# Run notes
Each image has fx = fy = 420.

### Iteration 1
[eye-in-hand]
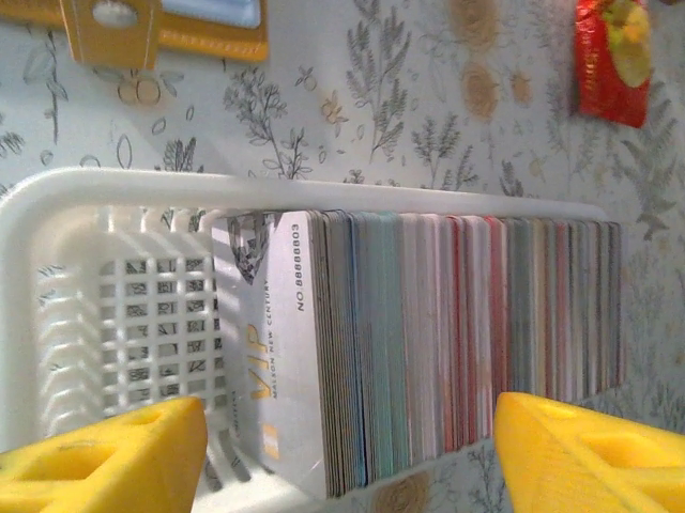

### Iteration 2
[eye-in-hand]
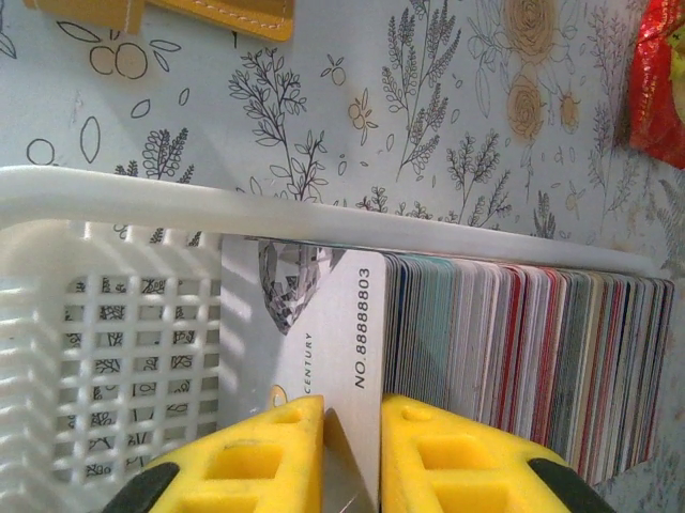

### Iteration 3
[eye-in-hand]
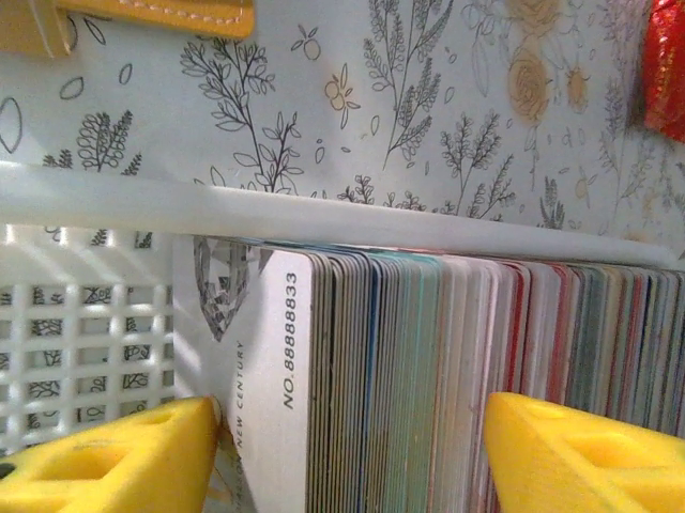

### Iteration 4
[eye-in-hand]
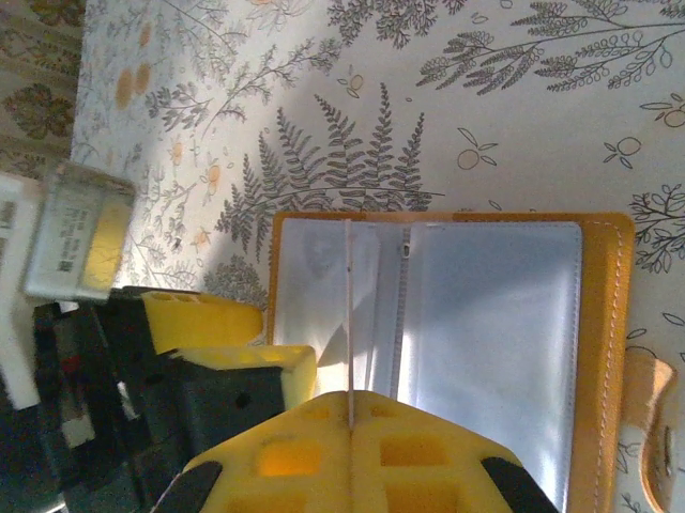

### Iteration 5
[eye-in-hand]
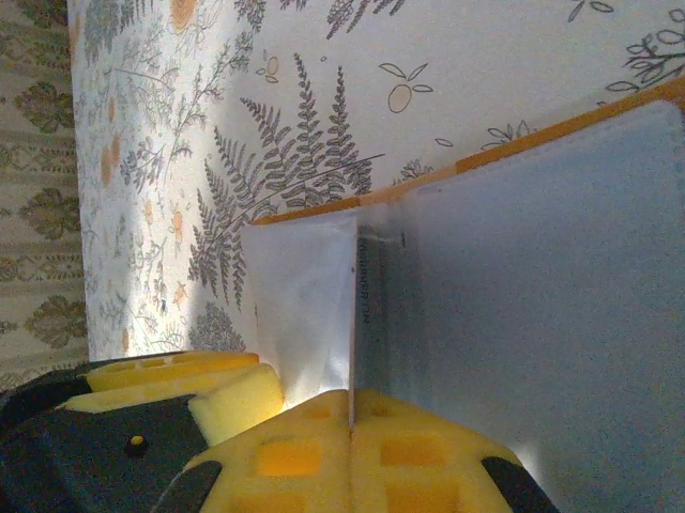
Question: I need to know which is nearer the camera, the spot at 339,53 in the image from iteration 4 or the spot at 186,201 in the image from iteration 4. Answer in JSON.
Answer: {"answer": "spot at 339,53 in the image from iteration 4"}

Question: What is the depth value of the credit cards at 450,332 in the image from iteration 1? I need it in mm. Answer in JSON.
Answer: {"answer_mm": 144}

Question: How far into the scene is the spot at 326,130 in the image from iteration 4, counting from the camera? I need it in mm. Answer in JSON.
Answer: {"answer_mm": 211}

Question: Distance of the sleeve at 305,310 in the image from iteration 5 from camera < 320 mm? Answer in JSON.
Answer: {"answer": true}

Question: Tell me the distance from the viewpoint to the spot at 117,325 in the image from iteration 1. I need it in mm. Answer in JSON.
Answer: {"answer_mm": 137}

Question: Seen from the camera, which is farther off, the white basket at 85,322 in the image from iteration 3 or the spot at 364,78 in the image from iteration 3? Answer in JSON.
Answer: {"answer": "spot at 364,78 in the image from iteration 3"}

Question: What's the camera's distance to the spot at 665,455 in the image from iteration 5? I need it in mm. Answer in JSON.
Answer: {"answer_mm": 71}

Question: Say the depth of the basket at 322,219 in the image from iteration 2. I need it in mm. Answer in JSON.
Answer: {"answer_mm": 101}

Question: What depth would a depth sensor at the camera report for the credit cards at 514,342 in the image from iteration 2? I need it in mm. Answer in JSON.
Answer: {"answer_mm": 116}

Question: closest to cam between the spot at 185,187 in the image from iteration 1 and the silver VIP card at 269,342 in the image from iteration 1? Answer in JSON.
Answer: {"answer": "spot at 185,187 in the image from iteration 1"}

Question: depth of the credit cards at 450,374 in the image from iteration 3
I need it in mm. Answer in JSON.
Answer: {"answer_mm": 88}

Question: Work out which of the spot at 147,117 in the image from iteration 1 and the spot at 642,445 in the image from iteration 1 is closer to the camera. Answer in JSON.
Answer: {"answer": "spot at 642,445 in the image from iteration 1"}

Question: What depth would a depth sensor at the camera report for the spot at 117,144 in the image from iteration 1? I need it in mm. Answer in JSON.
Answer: {"answer_mm": 138}

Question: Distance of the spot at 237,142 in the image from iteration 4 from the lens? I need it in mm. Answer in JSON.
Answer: {"answer_mm": 263}

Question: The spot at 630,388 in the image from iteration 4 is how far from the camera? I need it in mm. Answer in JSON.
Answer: {"answer_mm": 122}

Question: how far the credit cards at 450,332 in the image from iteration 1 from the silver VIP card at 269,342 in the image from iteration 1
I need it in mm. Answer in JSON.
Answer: {"answer_mm": 61}

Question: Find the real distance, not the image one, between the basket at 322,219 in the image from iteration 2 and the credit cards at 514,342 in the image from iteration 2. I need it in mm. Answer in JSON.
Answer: {"answer_mm": 64}

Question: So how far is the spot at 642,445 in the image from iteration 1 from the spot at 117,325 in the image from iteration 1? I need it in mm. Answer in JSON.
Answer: {"answer_mm": 142}

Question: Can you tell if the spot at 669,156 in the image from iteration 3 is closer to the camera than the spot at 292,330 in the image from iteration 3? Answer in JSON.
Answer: {"answer": false}

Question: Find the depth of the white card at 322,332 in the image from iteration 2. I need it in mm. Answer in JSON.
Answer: {"answer_mm": 92}

